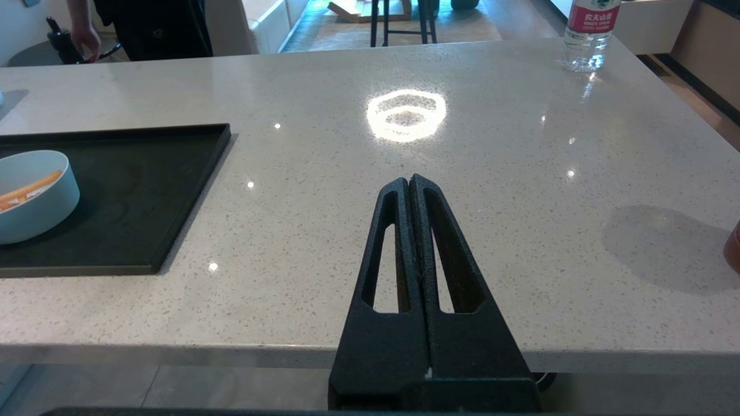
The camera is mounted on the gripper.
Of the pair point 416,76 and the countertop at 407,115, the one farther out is point 416,76.
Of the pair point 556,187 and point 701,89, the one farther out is point 701,89.
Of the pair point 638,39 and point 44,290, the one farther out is point 638,39.
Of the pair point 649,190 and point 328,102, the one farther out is point 328,102.
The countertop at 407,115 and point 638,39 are 2392mm apart.
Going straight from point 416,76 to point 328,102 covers 153mm.
